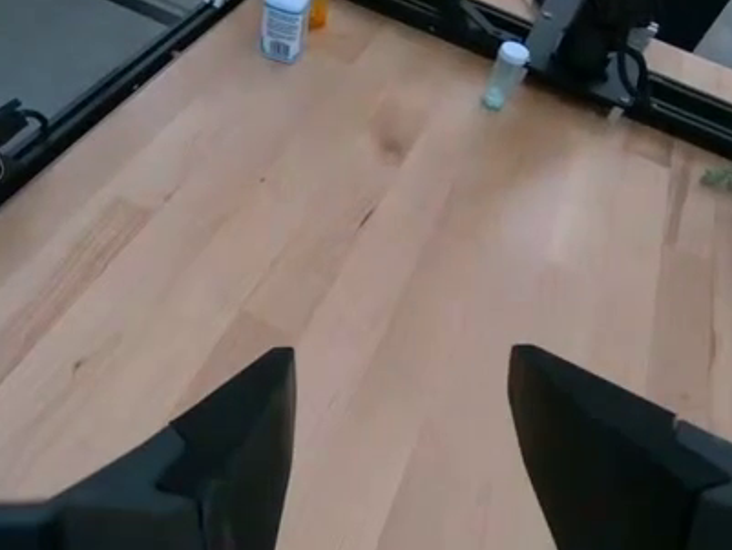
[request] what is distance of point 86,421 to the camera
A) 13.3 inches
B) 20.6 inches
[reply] A
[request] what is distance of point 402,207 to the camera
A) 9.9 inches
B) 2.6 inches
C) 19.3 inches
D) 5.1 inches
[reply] C
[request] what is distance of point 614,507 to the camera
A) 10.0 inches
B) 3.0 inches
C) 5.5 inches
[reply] B
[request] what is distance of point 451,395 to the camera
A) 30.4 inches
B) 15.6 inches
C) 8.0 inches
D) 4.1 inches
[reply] B
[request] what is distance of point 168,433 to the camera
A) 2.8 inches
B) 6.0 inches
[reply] A
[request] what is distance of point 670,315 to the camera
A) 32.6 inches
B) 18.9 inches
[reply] B
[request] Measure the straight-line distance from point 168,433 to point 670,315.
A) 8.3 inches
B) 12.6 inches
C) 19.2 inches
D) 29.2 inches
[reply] C
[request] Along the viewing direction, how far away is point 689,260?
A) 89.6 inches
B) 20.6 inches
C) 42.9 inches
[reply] B
